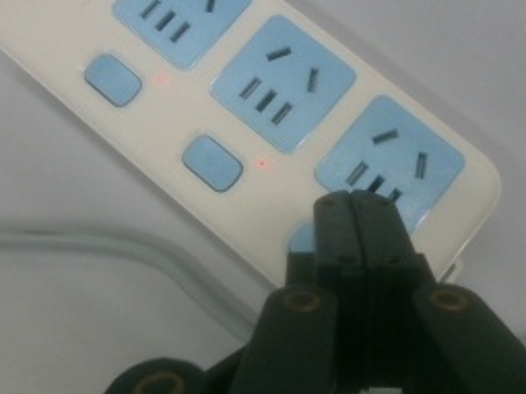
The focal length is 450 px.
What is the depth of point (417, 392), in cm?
7.1
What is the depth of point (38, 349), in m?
0.157
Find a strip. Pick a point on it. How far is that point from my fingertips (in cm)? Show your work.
Where the fingertips would meet: at (346, 223), depth ≈ 11.2 cm
Strip: at (184, 85), depth ≈ 14.0 cm
Ahead = object depth - fingertip depth = 14.0 - 11.2 = 2.8 cm
Right of the fingertips ≈ -4.8 cm
Down from the fingertips ≈ -4.2 cm
Straight-line distance = √(ahead² + right² + down²) = √(2.8² + (-4.8)² + (-4.2)²) = 7.0 cm
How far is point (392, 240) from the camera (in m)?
0.090
